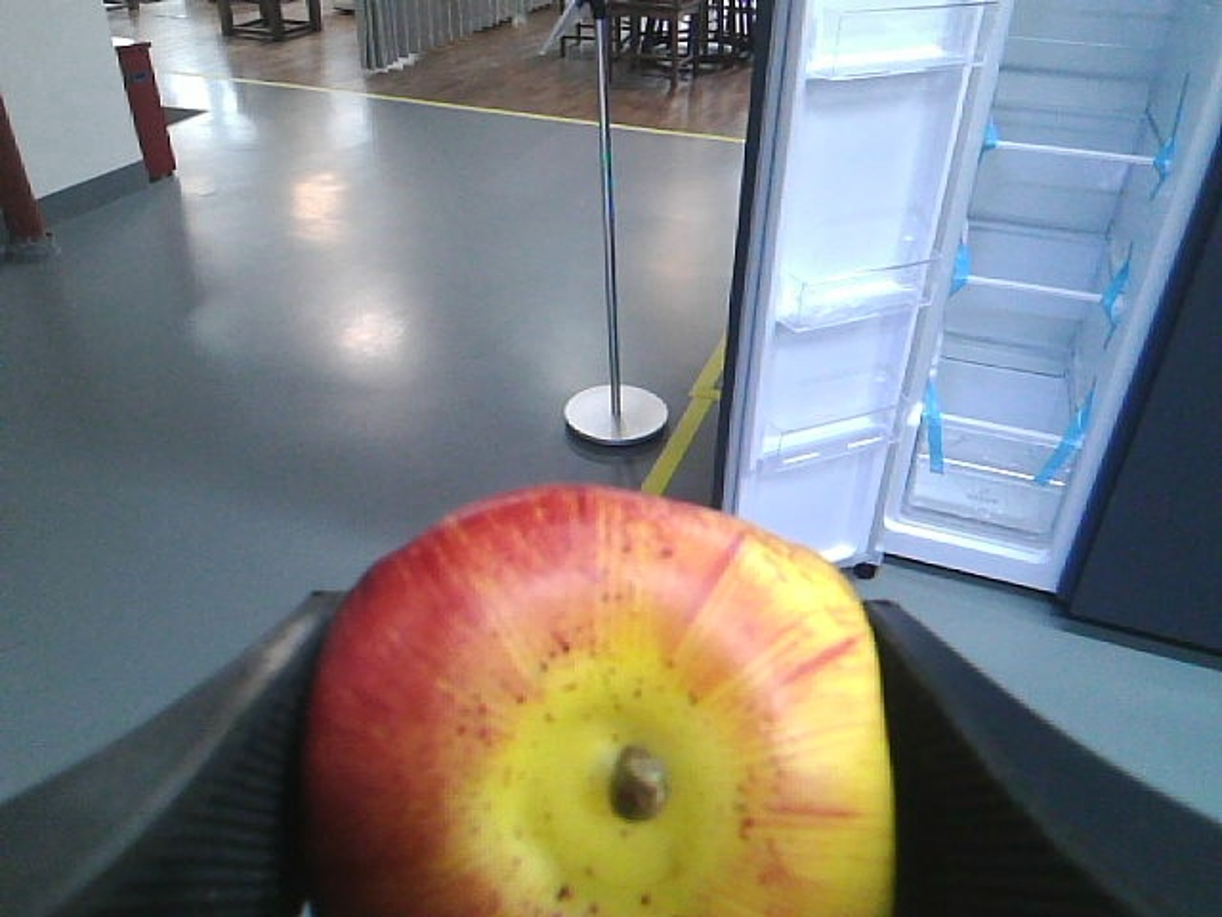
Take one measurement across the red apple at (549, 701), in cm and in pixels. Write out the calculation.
Physical size ≈ 5.8 cm
Endpoints: (314, 701), (881, 701)
Size in pixels = 881 − 314 = 567 px
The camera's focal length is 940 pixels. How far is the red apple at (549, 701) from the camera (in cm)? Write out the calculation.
Distance from the camera = focal length × physical size ÷ size in pixels = 940 × 5.8 ÷ 567 = 9.6 cm
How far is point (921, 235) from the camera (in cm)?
152.3
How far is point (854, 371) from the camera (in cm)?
163.9
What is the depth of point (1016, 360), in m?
2.109
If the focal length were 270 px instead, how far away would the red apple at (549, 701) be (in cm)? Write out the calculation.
Distance from the camera = focal length × physical size ÷ size in pixels = 270 × 5.8 ÷ 567 = 2.8 cm
